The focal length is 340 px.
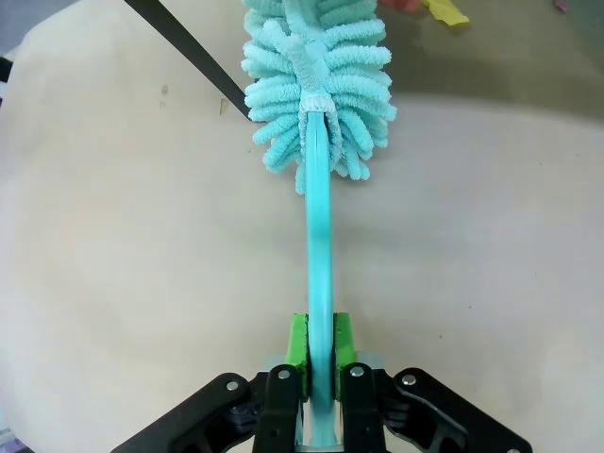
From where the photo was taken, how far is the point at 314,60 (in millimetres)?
127

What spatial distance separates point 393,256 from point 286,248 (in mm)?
68

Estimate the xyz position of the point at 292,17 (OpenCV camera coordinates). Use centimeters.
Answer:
(0.0, -9.4, 12.7)

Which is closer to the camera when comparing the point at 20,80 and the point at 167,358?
the point at 167,358

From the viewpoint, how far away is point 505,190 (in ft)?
0.59

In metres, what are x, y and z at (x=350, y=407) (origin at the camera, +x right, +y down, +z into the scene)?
(0.015, 0.045, 0.083)

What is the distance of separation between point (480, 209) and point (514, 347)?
3.50 inches

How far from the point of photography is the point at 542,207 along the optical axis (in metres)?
0.17

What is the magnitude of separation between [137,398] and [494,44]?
39.4 cm

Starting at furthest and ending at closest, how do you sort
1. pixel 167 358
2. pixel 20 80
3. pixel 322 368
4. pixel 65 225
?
pixel 20 80, pixel 65 225, pixel 167 358, pixel 322 368

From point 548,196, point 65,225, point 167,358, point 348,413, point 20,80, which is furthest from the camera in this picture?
point 20,80

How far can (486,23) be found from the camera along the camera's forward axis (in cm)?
18.2

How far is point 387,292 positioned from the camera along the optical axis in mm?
201

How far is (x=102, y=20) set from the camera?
29.9cm

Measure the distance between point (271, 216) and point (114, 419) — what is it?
9.85 inches

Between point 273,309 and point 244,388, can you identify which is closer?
point 244,388

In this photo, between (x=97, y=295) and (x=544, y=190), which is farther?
(x=97, y=295)

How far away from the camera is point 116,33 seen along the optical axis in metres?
0.29

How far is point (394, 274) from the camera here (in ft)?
0.66

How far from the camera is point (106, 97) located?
0.28 meters

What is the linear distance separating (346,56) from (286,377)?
121 millimetres

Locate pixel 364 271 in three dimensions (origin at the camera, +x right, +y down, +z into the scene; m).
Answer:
(0.044, 0.021, 0.205)

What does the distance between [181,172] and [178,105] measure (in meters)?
0.06
